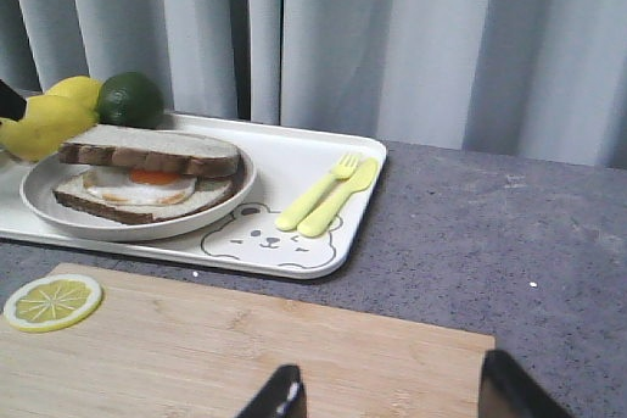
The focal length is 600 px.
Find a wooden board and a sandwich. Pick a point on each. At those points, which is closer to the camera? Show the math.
Wooden board: at (112, 397), depth ≈ 34.8 cm
Sandwich: at (144, 176), depth ≈ 53.1 cm
Comparison: 34.8 < 53.1
Closer to the camera: wooden board
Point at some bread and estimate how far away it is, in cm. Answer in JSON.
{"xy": [128, 148], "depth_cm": 51.1}
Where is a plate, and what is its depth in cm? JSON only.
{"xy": [50, 172], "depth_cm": 54.6}
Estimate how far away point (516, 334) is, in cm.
43.7
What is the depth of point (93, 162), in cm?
50.5
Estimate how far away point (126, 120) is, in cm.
63.4
